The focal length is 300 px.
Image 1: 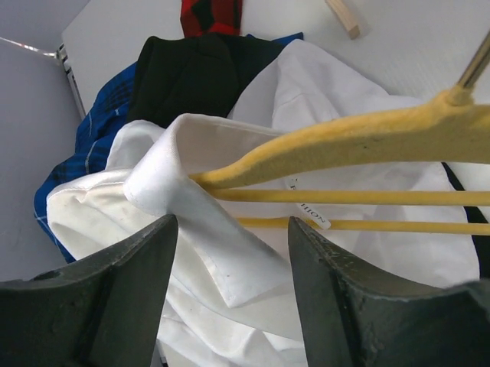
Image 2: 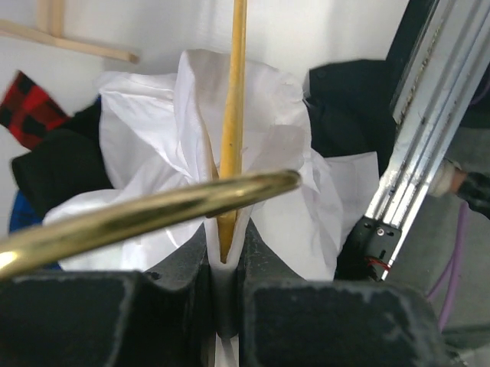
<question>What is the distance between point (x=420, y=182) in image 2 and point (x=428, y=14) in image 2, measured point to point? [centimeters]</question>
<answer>22.9 cm</answer>
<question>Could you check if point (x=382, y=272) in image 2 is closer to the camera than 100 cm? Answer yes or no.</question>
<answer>Yes</answer>
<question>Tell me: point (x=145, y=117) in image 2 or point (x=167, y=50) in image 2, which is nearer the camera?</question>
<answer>Point (x=145, y=117) in image 2</answer>
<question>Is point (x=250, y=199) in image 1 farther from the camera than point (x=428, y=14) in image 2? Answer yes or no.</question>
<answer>No</answer>
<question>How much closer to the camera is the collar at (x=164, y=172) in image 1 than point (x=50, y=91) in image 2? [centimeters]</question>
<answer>38.0 cm</answer>
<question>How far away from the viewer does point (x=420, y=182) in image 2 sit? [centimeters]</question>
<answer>43.6 cm</answer>
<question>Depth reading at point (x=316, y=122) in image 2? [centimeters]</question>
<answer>40.6 cm</answer>
